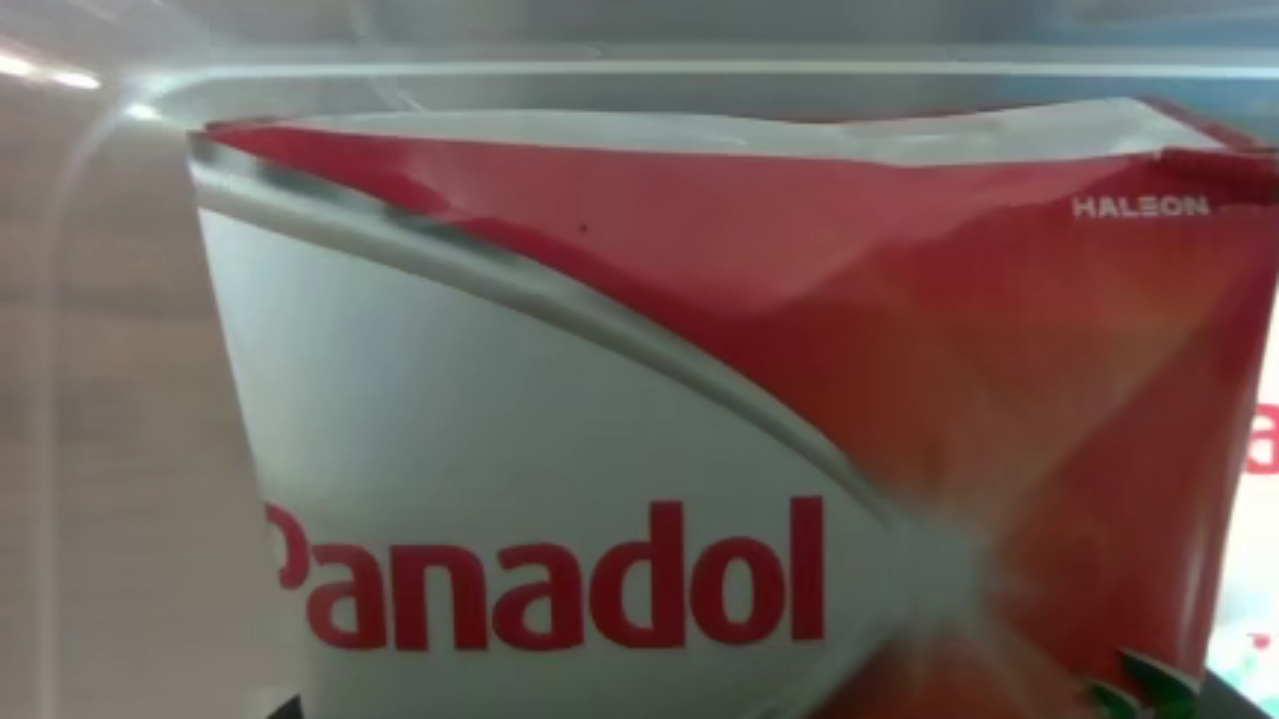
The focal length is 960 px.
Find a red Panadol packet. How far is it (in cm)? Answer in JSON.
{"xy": [750, 405], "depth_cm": 5.8}
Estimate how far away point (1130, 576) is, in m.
0.063
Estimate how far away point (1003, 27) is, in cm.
16.7
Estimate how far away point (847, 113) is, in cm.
16.6
